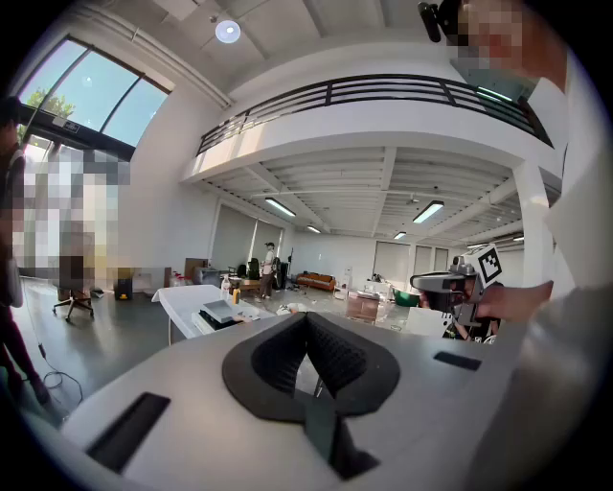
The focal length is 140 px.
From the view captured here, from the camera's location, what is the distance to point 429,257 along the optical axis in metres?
4.476

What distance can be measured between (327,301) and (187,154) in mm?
5768

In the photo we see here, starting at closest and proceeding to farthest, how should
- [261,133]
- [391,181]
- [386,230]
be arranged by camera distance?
[261,133], [391,181], [386,230]

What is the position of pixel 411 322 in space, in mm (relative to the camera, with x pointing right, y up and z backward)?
(2569, -1935, -2784)

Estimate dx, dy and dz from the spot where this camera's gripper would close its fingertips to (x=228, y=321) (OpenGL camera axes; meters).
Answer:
(-0.419, -0.368, -0.555)

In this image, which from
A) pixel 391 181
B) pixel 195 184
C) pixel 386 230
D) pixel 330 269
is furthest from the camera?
pixel 330 269

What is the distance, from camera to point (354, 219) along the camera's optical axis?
4.394m

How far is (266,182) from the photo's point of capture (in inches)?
95.45

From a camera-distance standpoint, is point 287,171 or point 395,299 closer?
point 287,171

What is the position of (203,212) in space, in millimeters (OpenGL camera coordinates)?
(-2621, 789, -3241)

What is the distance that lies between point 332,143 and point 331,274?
4.891 meters

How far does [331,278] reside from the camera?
5.506 m

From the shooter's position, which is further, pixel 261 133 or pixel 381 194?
pixel 381 194

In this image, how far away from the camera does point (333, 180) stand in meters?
2.473

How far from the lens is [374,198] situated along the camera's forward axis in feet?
9.125

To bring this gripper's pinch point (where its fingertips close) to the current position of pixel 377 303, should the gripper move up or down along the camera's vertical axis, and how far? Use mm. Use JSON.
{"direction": "down", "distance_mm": 1418}

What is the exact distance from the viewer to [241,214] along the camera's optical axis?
14.959ft

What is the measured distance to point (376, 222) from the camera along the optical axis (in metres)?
3.656

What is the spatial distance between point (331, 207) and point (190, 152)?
3885 mm

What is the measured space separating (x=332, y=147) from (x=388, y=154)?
626mm

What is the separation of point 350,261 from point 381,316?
2278 mm

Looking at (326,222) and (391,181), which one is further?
(326,222)

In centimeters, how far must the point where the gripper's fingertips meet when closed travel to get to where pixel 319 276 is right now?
573.4

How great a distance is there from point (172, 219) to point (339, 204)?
156.39 inches

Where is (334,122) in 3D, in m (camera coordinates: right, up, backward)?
(0.281, 1.157, -1.134)

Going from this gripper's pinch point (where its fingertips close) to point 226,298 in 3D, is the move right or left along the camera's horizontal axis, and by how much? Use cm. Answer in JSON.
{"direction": "left", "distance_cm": 70.6}

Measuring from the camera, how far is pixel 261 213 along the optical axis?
200.89 inches
